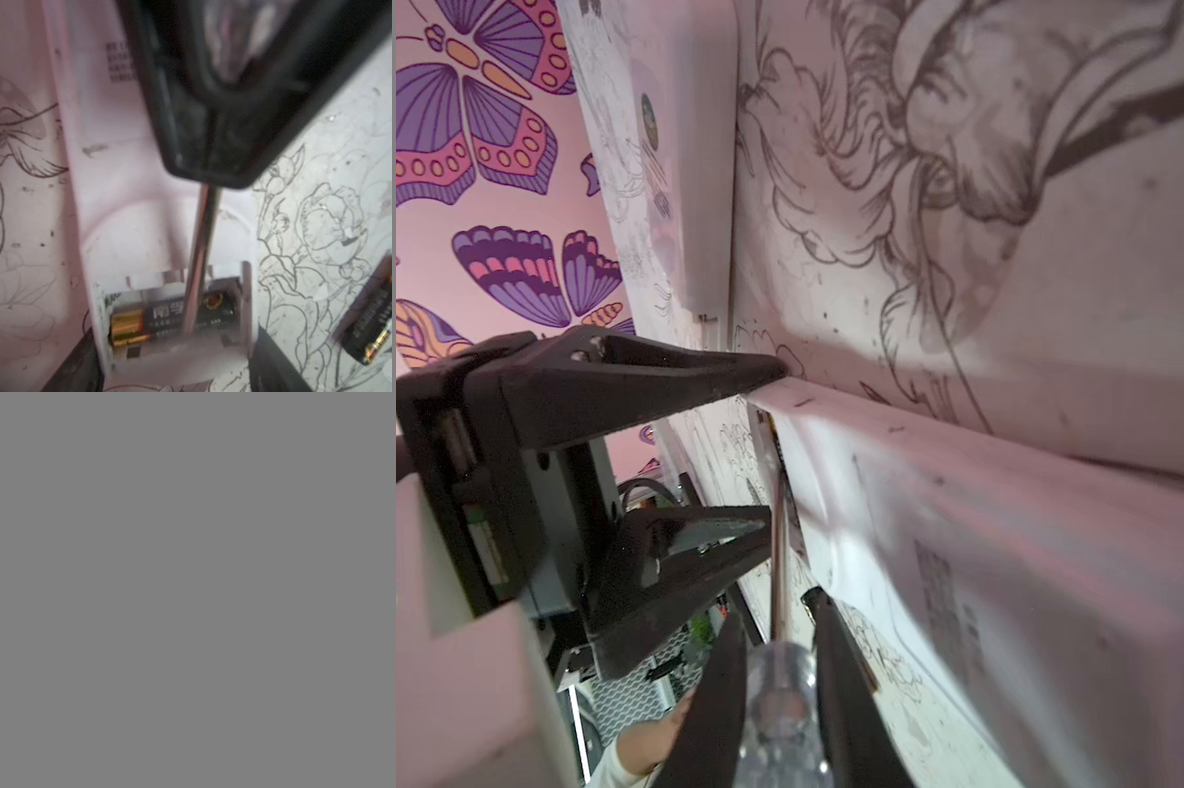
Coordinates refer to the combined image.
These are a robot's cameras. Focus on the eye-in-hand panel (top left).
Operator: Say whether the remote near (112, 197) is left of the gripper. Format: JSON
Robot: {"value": true}
